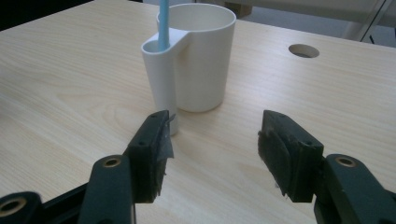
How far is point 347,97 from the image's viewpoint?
0.258m

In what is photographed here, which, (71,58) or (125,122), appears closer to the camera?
(125,122)

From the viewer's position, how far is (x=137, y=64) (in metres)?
0.312

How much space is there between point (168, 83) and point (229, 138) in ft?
0.296

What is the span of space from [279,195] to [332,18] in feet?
5.070

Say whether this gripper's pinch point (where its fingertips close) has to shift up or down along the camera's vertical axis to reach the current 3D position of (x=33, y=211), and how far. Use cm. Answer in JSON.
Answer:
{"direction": "down", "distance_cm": 1.8}

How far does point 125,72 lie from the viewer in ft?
0.973

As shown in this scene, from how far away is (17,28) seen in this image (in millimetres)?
410

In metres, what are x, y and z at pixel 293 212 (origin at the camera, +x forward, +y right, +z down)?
(0.158, 0.075, 0.079)

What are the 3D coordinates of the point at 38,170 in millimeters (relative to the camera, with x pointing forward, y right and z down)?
(185, -146, 54)

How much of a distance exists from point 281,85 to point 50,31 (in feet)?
1.449

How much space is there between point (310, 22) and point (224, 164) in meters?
2.413

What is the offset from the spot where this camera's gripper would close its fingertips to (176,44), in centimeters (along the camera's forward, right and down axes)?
(3.7, -2.4, -5.6)

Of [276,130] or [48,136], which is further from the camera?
[48,136]

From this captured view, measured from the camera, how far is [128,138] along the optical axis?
21.0 cm

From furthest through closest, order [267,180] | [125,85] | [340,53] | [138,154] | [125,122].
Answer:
[340,53], [125,85], [125,122], [267,180], [138,154]

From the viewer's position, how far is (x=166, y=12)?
0.425ft

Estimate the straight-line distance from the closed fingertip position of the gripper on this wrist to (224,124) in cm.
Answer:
11.4

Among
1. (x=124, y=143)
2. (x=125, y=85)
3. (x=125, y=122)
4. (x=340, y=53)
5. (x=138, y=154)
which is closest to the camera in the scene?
(x=138, y=154)

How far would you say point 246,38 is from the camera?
37.6cm

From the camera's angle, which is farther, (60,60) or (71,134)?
(60,60)

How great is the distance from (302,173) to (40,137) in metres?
0.246

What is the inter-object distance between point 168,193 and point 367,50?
39.9 cm

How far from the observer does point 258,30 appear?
0.403 meters

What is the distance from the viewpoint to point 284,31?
0.401 m

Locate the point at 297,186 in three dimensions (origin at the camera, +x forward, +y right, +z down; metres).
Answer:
(0.072, 0.036, 0.027)

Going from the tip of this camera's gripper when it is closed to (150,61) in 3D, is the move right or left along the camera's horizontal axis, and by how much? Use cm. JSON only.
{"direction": "left", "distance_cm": 4.2}
